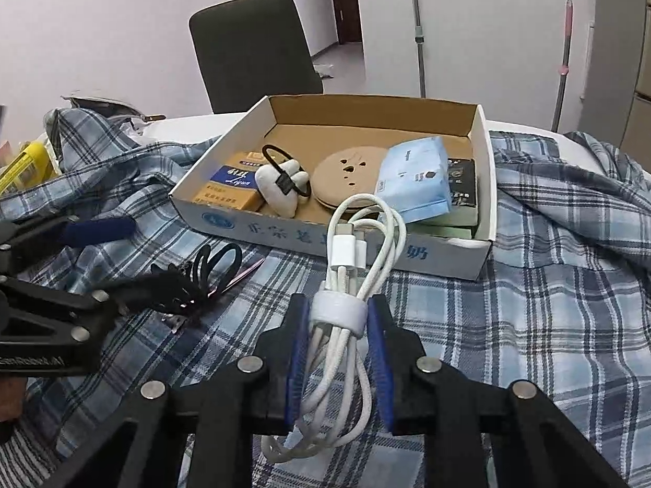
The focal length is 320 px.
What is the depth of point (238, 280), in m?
0.22
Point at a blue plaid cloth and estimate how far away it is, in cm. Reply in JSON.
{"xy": [594, 299], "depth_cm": 16.1}
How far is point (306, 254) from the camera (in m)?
0.23
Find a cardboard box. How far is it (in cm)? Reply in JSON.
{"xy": [312, 127], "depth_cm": 36.0}
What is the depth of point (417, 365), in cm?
7.8
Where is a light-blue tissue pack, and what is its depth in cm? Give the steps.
Location: (411, 184)
Opposite edges: (375, 188), (447, 174)
Size in pixels = √((447 - 375)² + (188 - 174)²) = 73 px
True size ≈ 4.3 cm
Distance = focal length × true size / size in pixels = 320 × 4.3 / 73 = 18.8 cm
